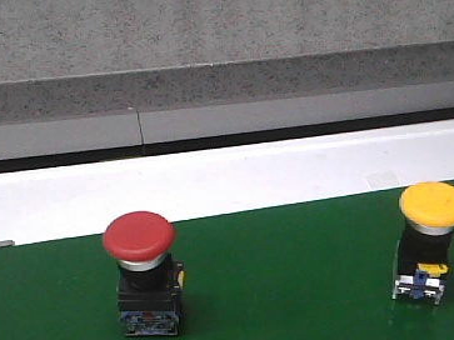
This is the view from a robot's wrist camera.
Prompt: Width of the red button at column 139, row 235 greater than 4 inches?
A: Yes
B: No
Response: B

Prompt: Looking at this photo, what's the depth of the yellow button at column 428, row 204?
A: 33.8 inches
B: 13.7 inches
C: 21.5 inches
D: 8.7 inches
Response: B

